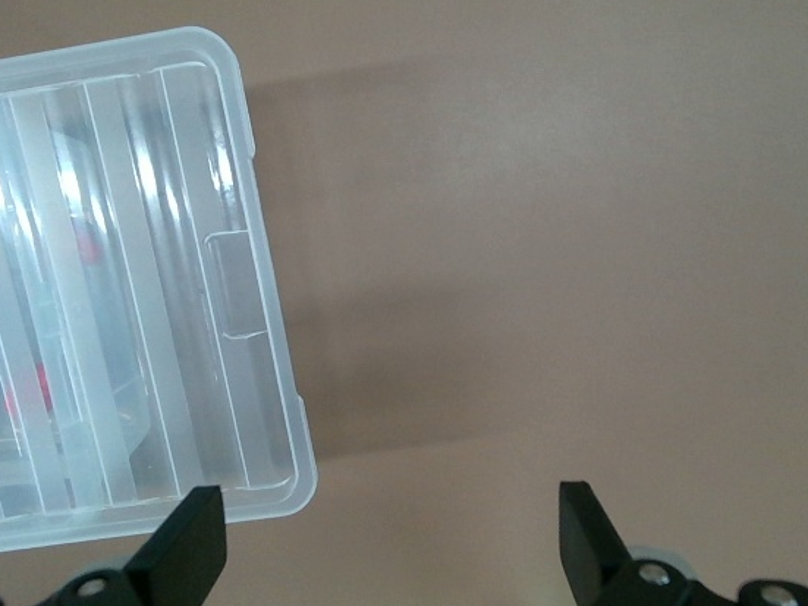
### What's the depth of the lid in this frame? Roughly is fine. Say it as you would aloud.
Fifty-one centimetres

### Lateral offset, tool tip to the lid? Roughly is fine. Say it as you would aloud.
Left by twenty-one centimetres

